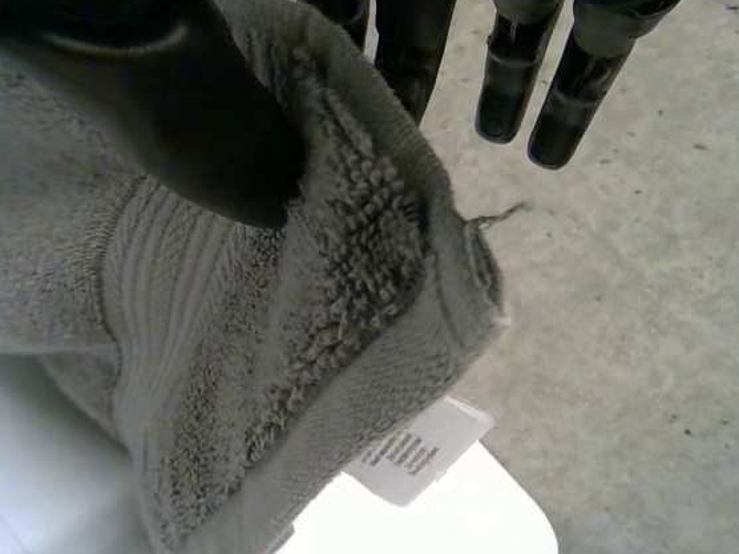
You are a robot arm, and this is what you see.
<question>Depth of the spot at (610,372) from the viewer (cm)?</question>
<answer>66.8 cm</answer>
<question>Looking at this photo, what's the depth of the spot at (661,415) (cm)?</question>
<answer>65.4 cm</answer>
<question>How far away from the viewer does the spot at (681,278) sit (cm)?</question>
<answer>62.8 cm</answer>
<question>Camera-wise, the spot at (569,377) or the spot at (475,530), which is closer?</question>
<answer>The spot at (475,530)</answer>
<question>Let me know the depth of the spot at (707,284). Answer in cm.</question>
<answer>62.0 cm</answer>
